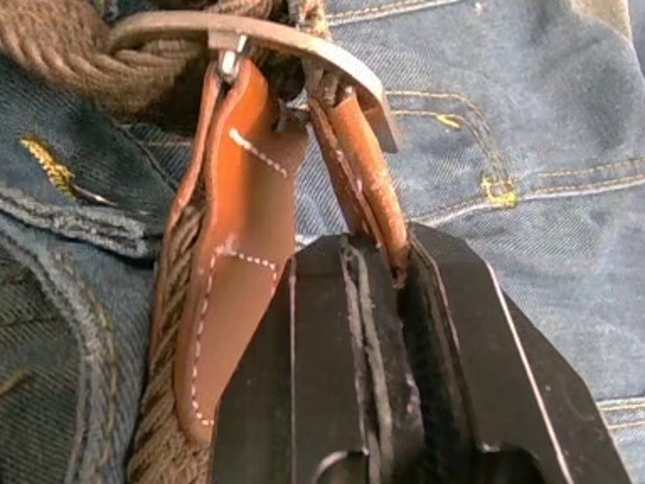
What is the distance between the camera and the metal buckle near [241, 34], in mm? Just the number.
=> 95
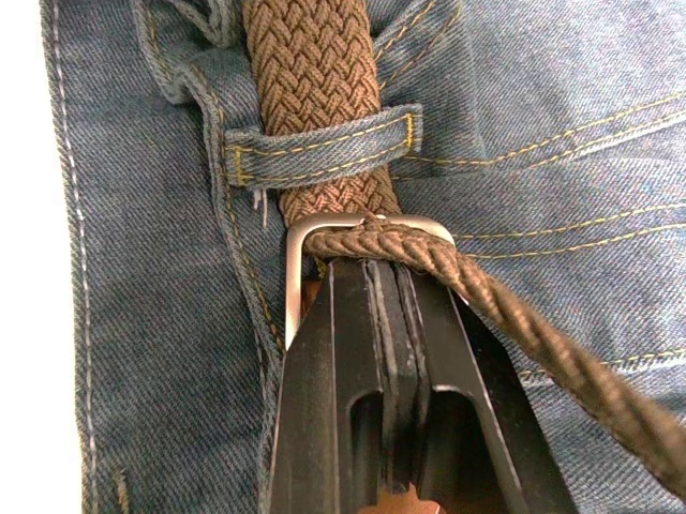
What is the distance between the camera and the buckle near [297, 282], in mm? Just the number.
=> 86
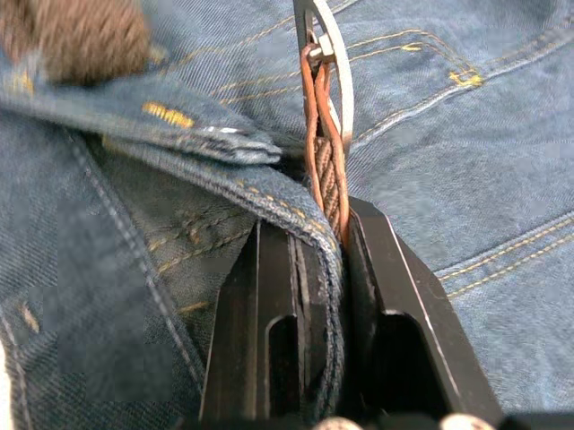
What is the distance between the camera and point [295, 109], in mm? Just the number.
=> 127
